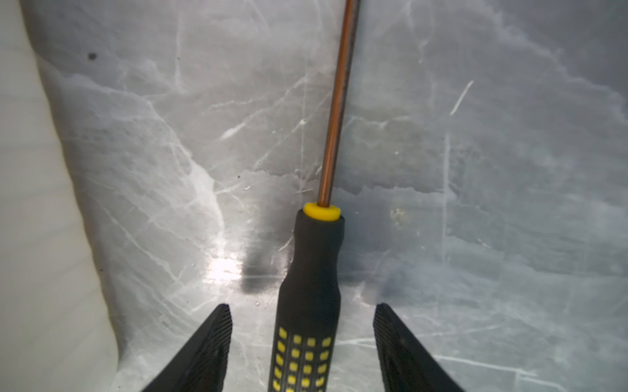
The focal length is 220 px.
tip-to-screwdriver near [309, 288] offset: 0.2 cm right / 2.0 cm up / 0.4 cm back
